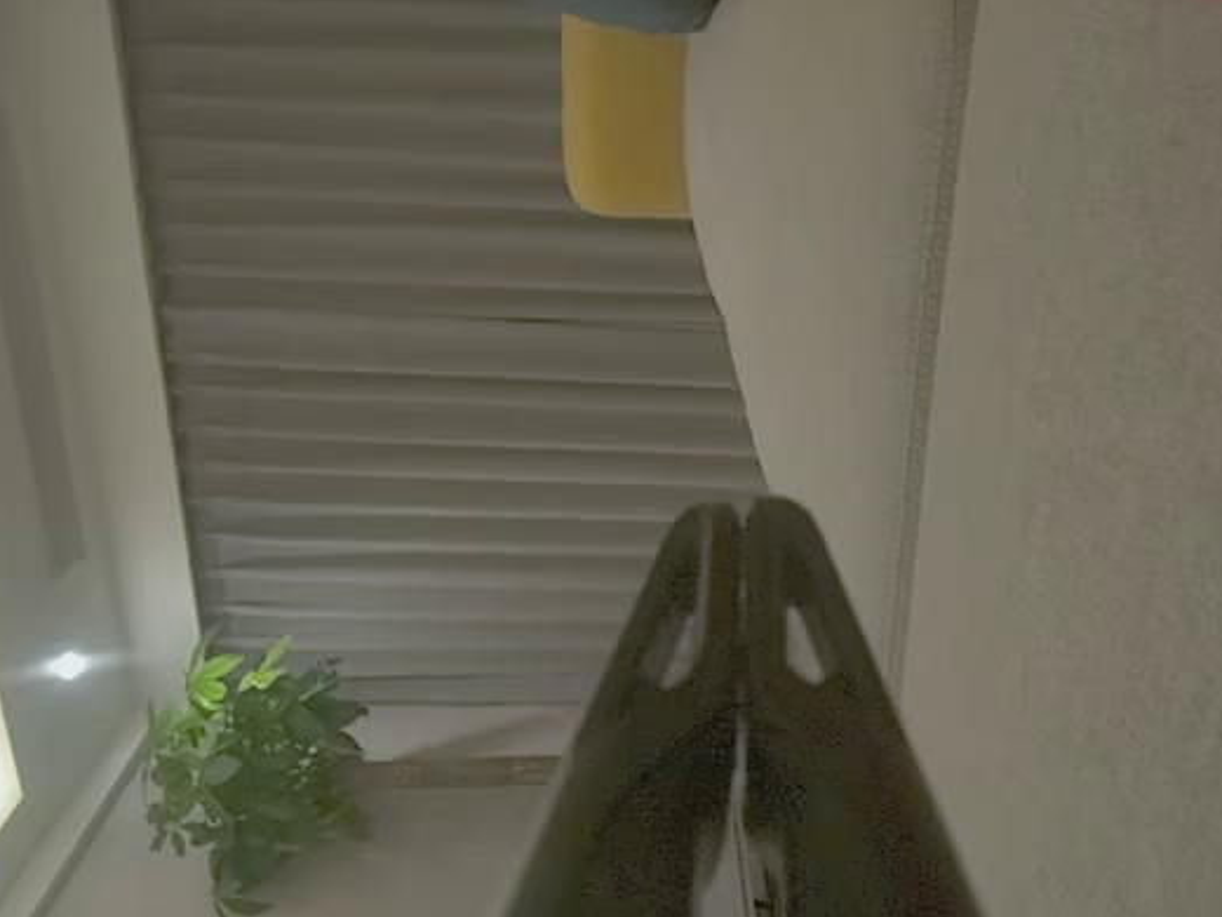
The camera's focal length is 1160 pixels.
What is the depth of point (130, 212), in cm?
359.9
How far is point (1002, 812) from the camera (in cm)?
33.5
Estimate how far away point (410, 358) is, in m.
3.993
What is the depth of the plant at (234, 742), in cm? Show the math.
True span ≈ 65.0 cm
Edges: (185, 679), (314, 844)
Span in pixels = √((314 − 185)² + (844 − 679)²) = 209 px
Distance = focal length × true span ÷ span in pixels = 1160 × 65.0 ÷ 209 = 360.8 cm
